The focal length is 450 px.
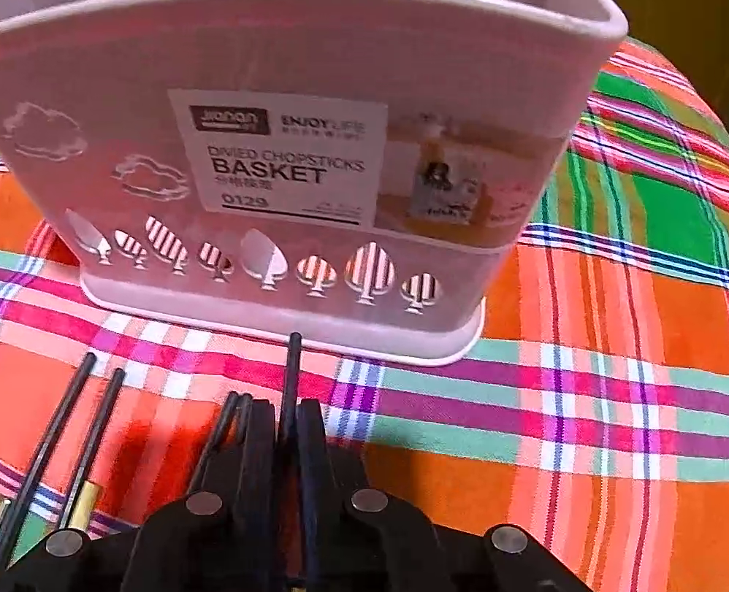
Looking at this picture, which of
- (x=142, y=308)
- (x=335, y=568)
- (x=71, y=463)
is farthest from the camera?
(x=142, y=308)

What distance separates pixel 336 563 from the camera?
0.216 feet

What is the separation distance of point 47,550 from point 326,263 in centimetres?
9.2

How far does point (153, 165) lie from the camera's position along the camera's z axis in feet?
0.283

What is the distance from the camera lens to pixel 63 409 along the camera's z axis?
118 millimetres

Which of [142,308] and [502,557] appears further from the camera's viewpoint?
[142,308]

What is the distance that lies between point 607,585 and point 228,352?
0.143 meters

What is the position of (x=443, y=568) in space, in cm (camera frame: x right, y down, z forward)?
(1.5, 4.3, 6.3)

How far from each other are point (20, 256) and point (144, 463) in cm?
11.0

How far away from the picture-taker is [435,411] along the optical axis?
13.0cm

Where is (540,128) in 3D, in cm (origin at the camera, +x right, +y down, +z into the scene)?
(3.0, -2.7, 6.7)

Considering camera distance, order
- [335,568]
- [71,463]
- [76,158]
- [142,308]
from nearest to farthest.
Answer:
[335,568]
[76,158]
[71,463]
[142,308]

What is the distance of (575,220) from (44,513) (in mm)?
221

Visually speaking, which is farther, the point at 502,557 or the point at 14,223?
the point at 14,223

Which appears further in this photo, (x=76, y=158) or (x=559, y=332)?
(x=559, y=332)

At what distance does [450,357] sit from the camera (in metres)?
0.139

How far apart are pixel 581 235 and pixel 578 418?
0.249 feet

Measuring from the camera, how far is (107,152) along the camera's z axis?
0.083 metres

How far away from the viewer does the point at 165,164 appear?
3.38 inches

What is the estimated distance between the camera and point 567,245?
0.166 metres

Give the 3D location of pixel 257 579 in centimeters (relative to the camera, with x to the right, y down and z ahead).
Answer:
(-1.6, 4.7, 6.2)

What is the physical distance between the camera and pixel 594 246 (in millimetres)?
166

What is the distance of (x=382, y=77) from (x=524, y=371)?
107 mm
